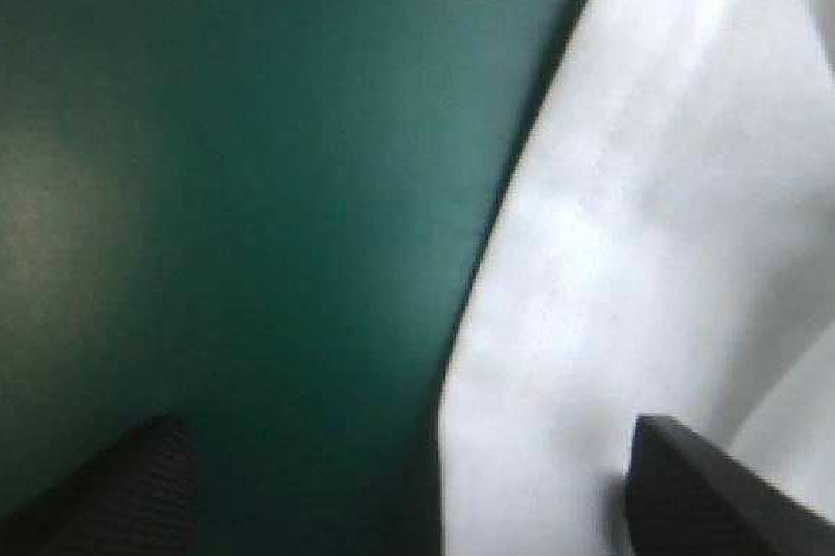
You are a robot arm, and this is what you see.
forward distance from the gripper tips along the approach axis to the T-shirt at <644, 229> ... 1.9 centimeters.
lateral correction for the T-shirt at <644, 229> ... Right.
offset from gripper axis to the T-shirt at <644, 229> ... Right by 4.0 centimeters; up by 3.6 centimeters.
